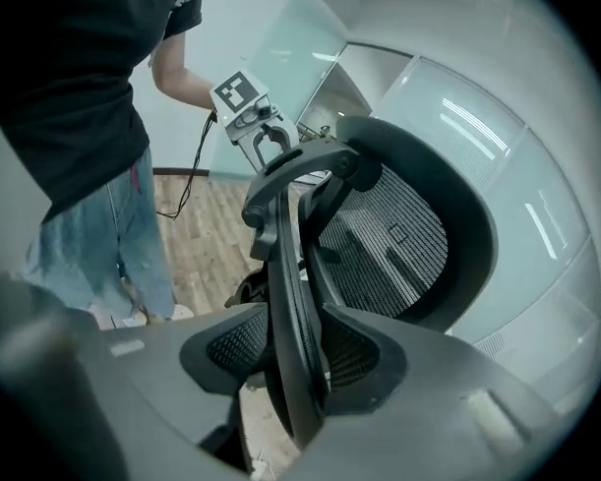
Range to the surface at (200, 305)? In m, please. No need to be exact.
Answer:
0.82 m.
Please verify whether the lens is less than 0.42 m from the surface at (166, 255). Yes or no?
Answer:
No.
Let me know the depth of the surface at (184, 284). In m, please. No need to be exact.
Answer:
0.83 m.
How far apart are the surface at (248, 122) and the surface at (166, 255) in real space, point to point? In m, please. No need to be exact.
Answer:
1.15 m.
